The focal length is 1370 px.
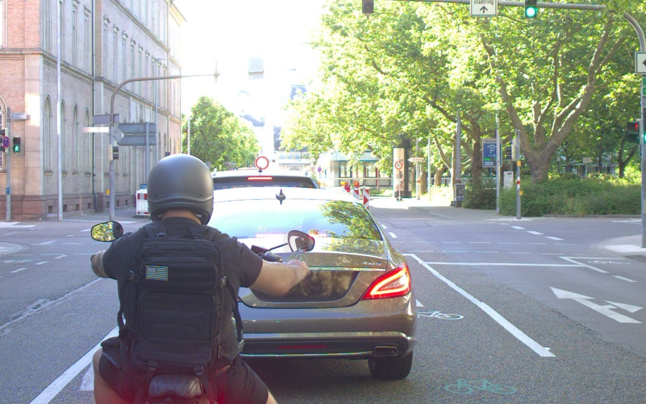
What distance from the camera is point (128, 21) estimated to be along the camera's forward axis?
2579 inches

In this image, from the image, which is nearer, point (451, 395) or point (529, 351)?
point (451, 395)

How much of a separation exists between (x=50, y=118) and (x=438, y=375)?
3924 cm

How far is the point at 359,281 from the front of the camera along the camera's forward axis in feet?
30.3

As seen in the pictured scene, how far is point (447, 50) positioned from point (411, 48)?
35.8ft

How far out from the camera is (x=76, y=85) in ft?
175

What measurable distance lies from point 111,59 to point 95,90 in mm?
3167

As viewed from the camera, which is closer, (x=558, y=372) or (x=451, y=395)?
(x=451, y=395)

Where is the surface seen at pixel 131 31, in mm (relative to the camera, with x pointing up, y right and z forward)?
(8341, -9395, 67222)

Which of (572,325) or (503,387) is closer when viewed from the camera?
(503,387)

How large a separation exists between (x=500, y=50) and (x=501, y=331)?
139 ft

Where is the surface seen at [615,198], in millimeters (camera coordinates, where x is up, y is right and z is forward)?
(143, 11303, 53169)

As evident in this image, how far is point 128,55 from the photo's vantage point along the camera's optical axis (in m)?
66.4

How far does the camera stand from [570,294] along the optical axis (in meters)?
18.5

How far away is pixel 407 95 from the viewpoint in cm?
7535

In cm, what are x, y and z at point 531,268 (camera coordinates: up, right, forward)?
(-114, 362, 2383)

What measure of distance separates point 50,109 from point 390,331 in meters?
40.5

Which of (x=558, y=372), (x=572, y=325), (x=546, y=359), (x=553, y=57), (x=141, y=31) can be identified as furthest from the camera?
(x=141, y=31)

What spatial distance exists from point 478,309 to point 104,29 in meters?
46.5

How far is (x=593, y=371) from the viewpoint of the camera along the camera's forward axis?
11.0 m

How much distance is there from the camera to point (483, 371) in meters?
10.9

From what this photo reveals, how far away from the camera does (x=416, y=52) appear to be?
7982 centimetres

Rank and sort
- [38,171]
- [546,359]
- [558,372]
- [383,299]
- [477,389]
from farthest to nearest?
[38,171]
[546,359]
[558,372]
[477,389]
[383,299]
